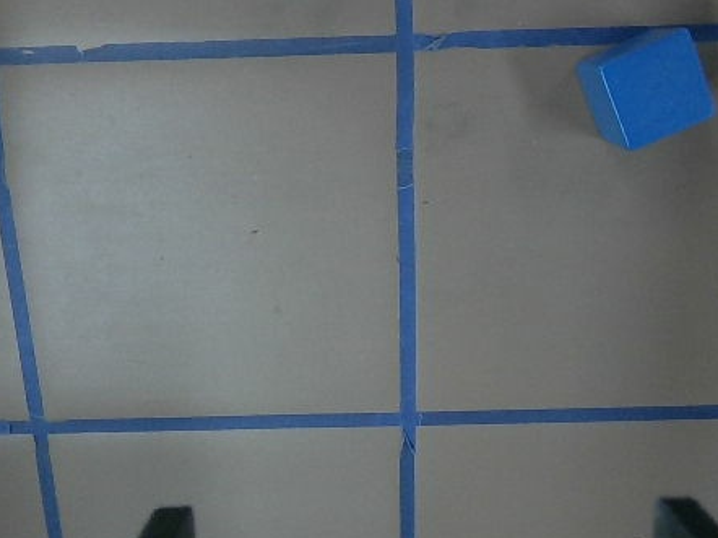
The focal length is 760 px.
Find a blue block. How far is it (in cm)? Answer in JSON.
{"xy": [647, 91], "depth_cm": 39.1}
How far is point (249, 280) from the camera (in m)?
0.47
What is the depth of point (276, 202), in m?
0.46
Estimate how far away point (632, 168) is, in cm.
45.3
